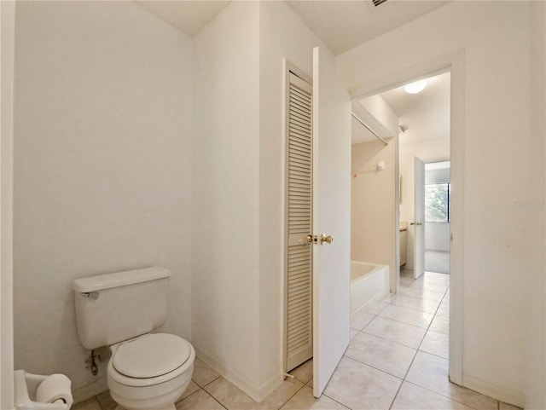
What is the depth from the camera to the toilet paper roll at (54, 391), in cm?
75.1
